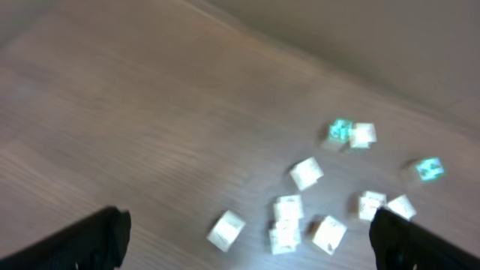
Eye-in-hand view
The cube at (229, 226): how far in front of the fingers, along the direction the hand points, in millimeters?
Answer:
159
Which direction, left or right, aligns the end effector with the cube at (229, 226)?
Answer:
left
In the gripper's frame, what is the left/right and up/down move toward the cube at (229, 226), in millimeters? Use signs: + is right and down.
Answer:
(-15, 169)
